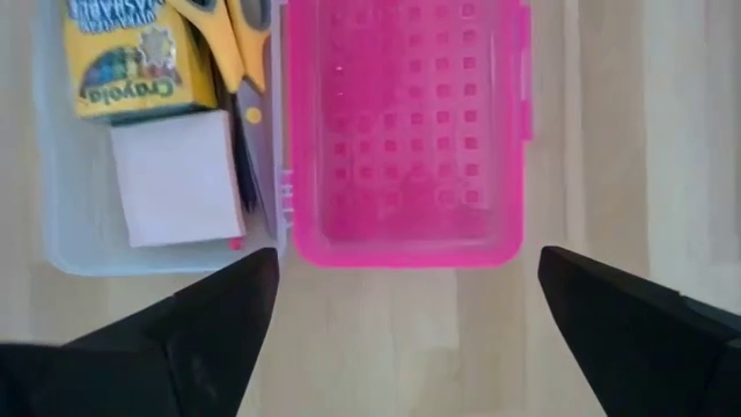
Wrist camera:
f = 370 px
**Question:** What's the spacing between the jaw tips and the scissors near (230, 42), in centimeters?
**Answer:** The Euclidean distance from the gripper fingertips to the scissors near (230, 42) is 18 cm.

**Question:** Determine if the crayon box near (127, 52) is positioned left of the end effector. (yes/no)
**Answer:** yes

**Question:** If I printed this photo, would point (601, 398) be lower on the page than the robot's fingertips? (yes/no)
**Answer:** Yes.

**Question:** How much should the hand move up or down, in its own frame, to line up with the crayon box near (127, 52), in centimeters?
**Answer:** The up/down move of the end effector in its own frame that lines it up with the crayon box near (127, 52) is 6 cm up.

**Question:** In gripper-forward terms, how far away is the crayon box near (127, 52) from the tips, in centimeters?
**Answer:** The approach-axis offset between the TCP and the crayon box near (127, 52) is 12 cm.

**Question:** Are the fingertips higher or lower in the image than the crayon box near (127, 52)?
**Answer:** The fingertips are lower in the image.

